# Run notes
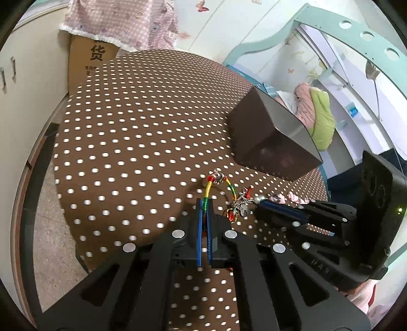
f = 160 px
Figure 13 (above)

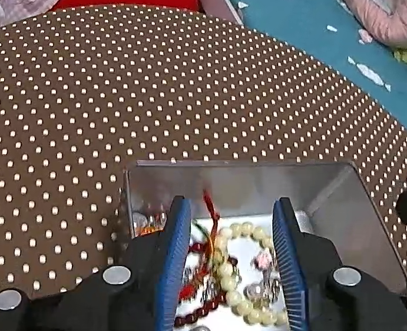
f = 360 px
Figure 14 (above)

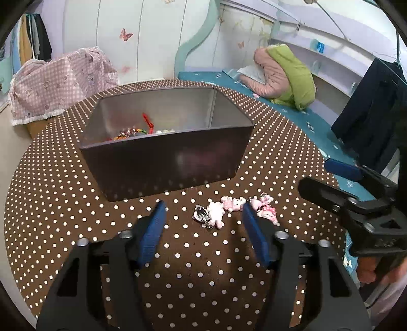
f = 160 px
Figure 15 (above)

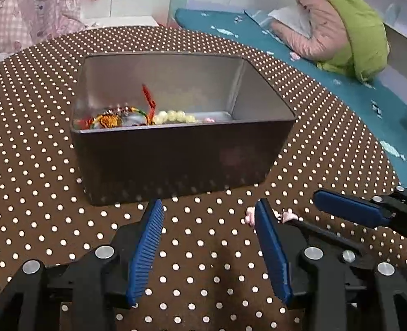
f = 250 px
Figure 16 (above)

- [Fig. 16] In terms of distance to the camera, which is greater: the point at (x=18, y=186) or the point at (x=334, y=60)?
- The point at (x=334, y=60).
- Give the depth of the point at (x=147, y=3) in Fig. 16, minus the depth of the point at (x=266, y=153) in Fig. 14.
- 100 cm.
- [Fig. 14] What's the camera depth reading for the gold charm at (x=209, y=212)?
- 23 cm.
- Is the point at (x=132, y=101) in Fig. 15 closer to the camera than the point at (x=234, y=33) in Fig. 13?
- Yes.
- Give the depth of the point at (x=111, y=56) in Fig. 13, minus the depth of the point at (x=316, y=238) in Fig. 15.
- 48 cm.
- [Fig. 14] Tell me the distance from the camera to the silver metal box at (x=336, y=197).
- 23 cm.
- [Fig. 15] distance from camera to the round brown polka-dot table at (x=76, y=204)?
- 12 cm.
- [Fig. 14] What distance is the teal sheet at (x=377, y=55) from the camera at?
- 113 cm.
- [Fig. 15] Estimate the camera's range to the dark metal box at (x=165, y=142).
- 11 cm.
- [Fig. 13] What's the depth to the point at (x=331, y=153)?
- 130 cm.
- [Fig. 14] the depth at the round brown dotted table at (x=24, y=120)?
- 25 cm.
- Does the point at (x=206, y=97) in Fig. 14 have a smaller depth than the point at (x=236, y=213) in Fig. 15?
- No.
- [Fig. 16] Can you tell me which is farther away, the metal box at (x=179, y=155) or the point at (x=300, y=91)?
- The point at (x=300, y=91).
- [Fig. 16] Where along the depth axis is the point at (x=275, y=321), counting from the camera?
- 13 cm.
